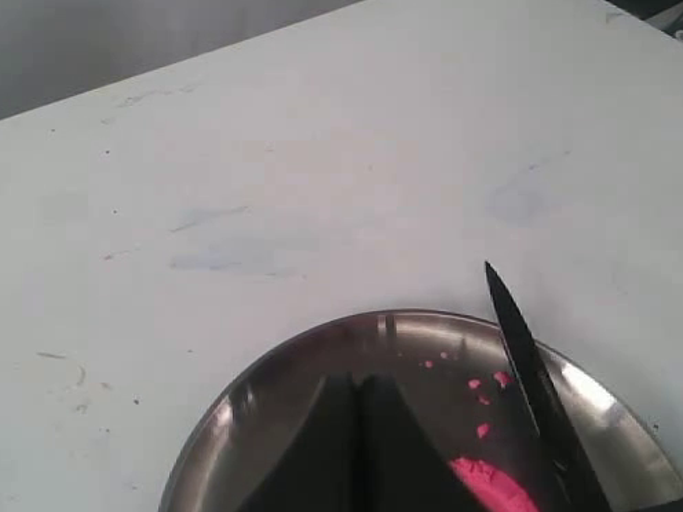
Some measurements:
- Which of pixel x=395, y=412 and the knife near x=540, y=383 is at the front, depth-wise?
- pixel x=395, y=412
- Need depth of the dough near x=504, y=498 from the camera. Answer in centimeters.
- about 34.0 centimeters
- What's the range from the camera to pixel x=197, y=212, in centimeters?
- about 47.3 centimeters
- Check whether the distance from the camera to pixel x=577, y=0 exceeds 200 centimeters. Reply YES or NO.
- NO
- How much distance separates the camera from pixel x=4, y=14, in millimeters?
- about 526 millimeters
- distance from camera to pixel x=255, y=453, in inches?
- about 13.9 inches
